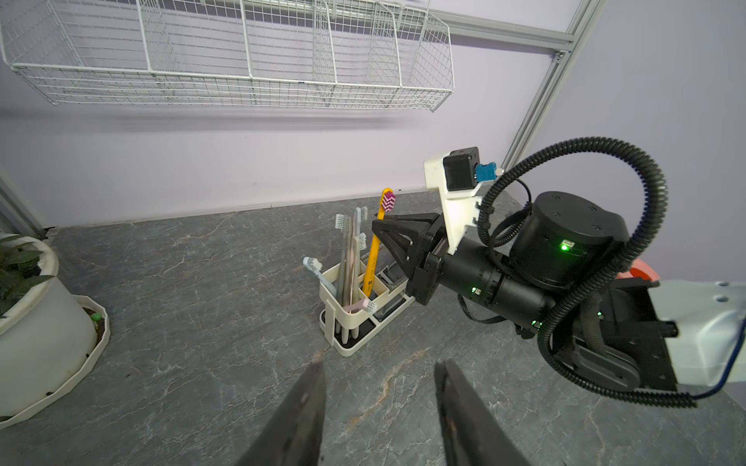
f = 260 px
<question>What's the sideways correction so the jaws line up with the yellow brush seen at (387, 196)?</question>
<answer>1.3 cm right.</answer>
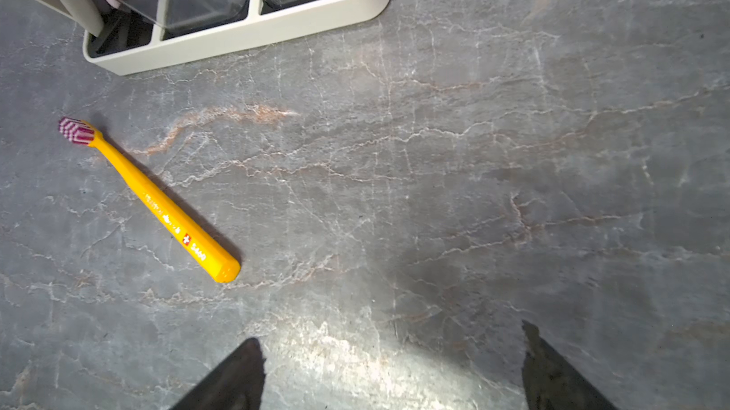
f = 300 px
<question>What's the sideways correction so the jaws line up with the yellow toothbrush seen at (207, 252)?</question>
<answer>10.5 cm left.</answer>
